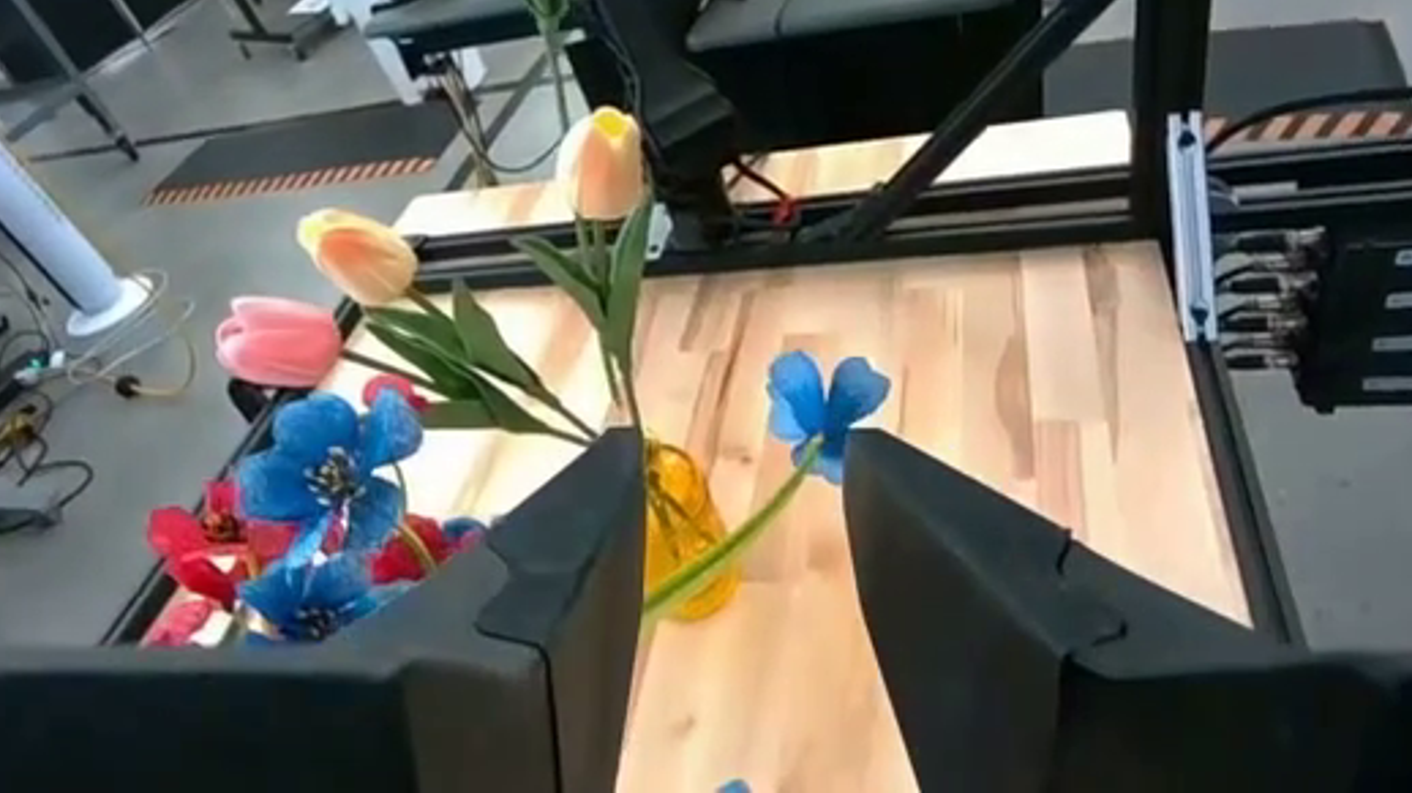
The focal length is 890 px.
With x set to the yellow vase's center column, would img[:, :x] contain the pink tulip at pixel (282, 344)'s center? Format: JSON
Answer:
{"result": "yes"}
From this camera angle, which side of the pink tulip at pixel (282, 344) should you avoid searching to find the yellow vase: left or right? Format: JSON
Answer:
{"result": "left"}
Suppose you skip the yellow vase except when it is nearer the camera than the cream tulip at pixel (601, 178). Do you skip the yellow vase? Format: JSON
Answer:
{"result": "yes"}
